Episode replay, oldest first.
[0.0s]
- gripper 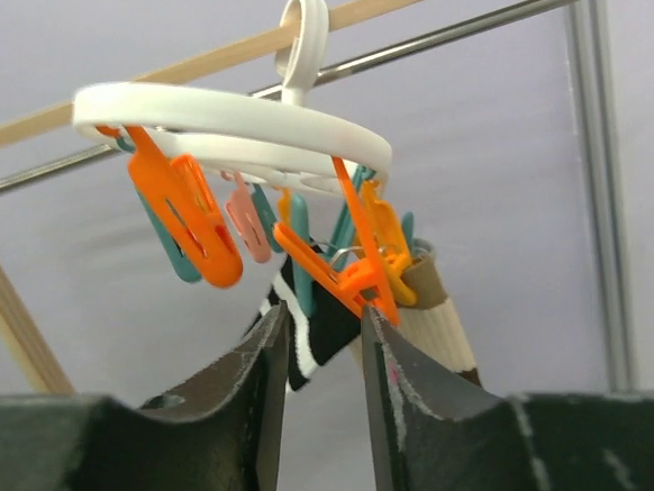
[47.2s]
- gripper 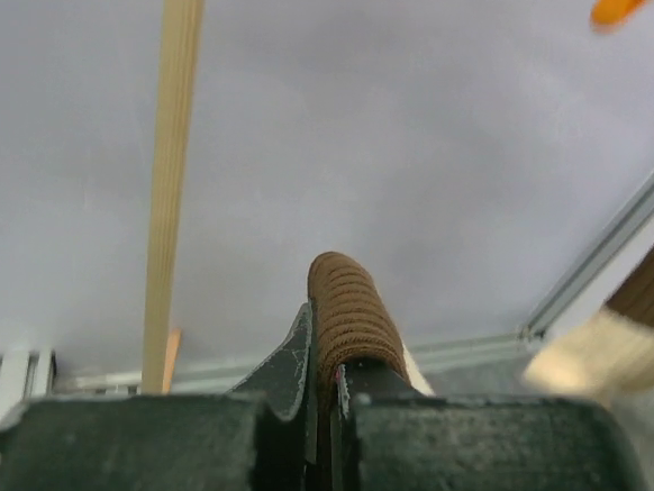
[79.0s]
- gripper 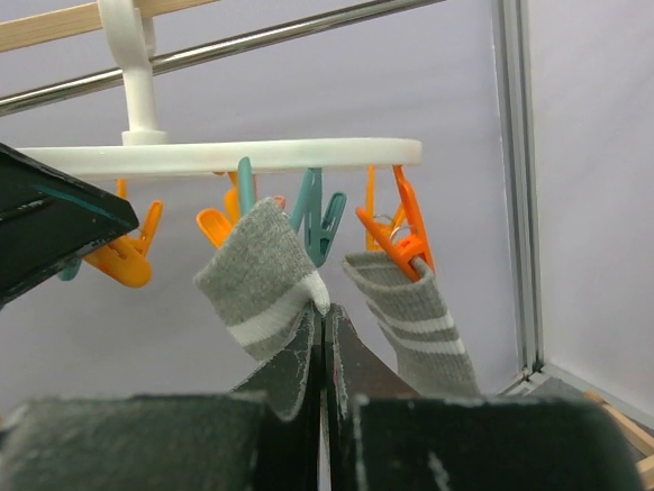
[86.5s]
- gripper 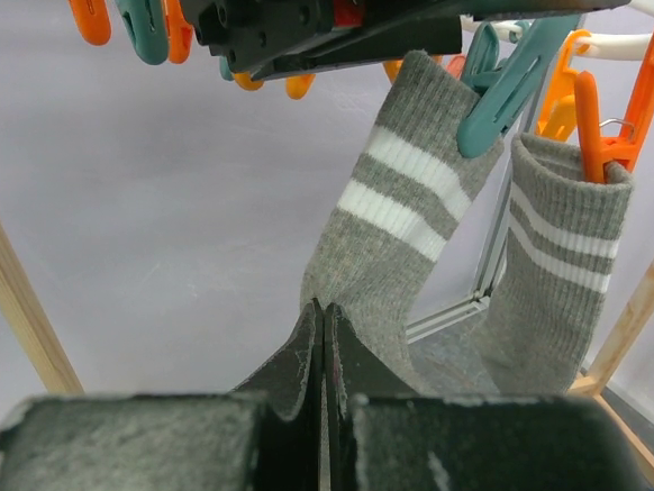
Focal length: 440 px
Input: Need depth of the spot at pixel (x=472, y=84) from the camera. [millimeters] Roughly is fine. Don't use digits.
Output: one hundred forty-one millimetres
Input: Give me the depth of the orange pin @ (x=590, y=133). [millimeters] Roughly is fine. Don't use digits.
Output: one hundred seventy-five millimetres
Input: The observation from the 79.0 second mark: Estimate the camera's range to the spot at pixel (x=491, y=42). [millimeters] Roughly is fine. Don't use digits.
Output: five hundred seventy-three millimetres
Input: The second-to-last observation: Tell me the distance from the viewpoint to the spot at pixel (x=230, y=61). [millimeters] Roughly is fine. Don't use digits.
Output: four hundred thirty-five millimetres
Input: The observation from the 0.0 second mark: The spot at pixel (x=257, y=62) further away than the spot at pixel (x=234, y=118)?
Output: yes
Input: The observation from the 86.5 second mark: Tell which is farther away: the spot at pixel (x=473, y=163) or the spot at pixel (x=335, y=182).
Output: the spot at pixel (x=335, y=182)
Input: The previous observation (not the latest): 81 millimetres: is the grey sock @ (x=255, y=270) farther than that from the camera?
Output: yes
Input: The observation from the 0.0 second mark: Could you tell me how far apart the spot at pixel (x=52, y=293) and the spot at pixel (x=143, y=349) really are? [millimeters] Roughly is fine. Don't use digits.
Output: one hundred seventeen millimetres
